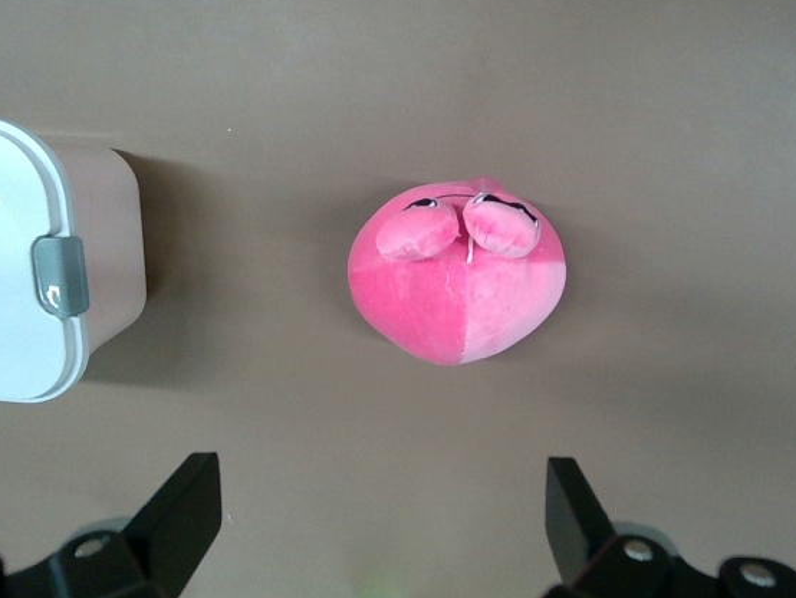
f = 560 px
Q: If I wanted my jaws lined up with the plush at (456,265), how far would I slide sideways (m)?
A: Right: 0.036 metres.
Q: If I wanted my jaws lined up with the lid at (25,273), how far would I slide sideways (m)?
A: Left: 0.302 metres.
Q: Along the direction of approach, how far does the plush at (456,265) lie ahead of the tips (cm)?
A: 25.6 centimetres.
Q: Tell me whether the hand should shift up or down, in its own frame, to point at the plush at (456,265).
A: Up.
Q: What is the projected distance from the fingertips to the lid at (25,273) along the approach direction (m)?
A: 0.277 metres.
